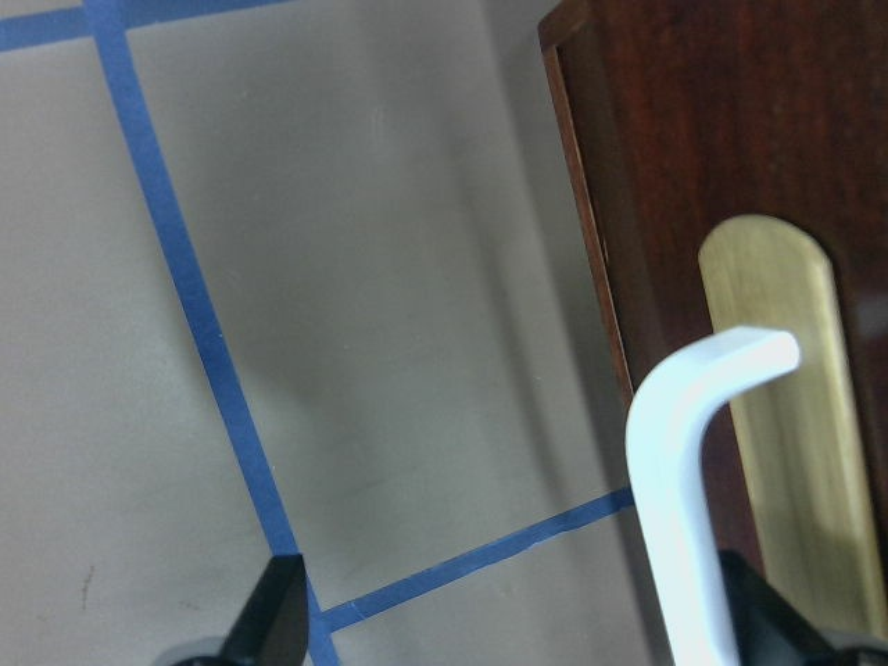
**How should the TCP move, along its own three axes, to reach the handle at x=680, y=486?**
0.035m right, then 0.030m up, then 0.026m back

